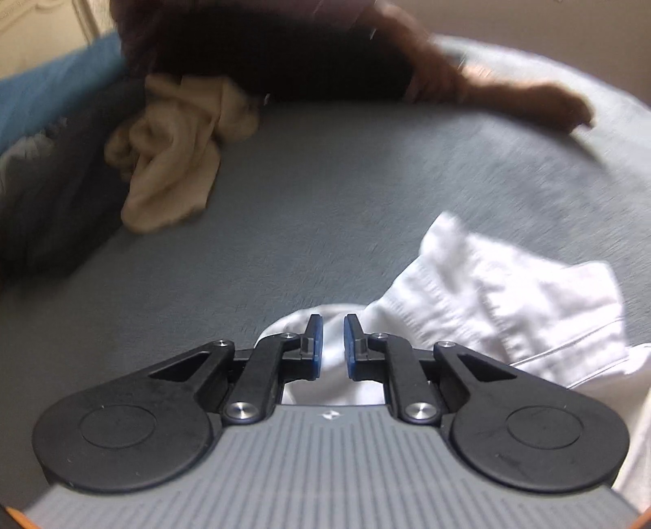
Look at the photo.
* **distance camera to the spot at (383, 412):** 6.1 centimetres
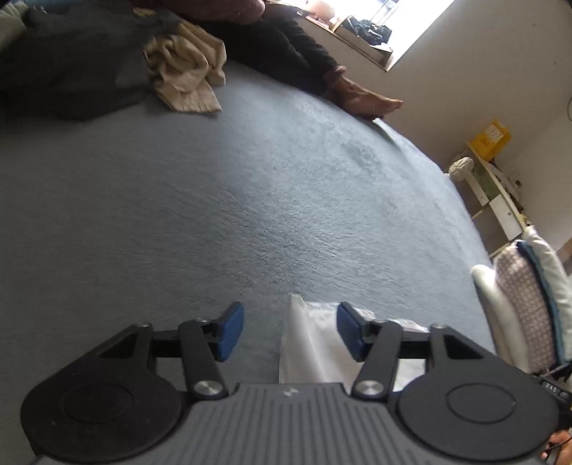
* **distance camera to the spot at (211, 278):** 21.3 centimetres
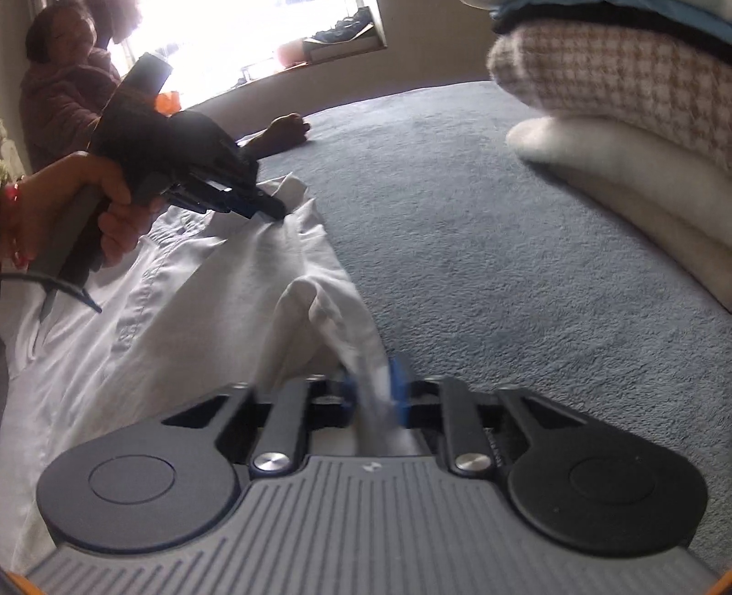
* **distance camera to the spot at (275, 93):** 123.6 centimetres
